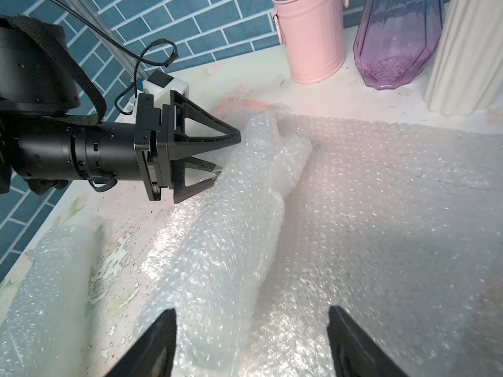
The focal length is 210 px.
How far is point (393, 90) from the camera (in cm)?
28.5
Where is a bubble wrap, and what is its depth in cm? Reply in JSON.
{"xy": [198, 274], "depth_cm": 16.9}
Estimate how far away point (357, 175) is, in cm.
24.7
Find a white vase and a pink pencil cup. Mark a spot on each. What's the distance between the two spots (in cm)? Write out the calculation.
White vase: pixel (489, 28), depth ≈ 16.9 cm
Pink pencil cup: pixel (309, 25), depth ≈ 28.9 cm
Difference across the image ≈ 14.1 cm
Depth difference = 28.9 − 16.9 = 12.0 cm
Total distance = √(difference across the image² + depth difference²) = √(14.1² + 12.0²) = 18.5 cm
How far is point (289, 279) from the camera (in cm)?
22.4
